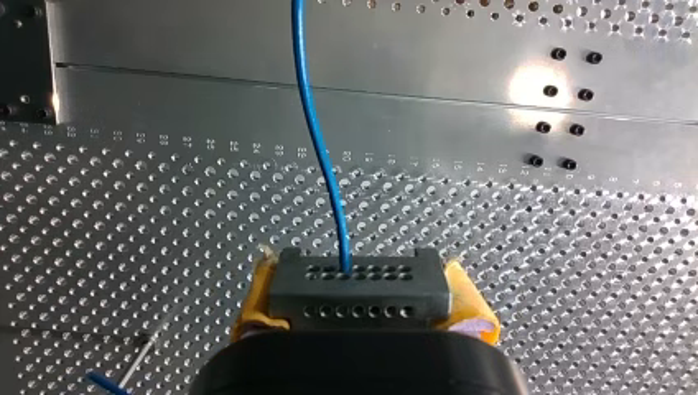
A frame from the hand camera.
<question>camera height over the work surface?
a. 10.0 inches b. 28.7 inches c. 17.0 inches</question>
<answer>c. 17.0 inches</answer>
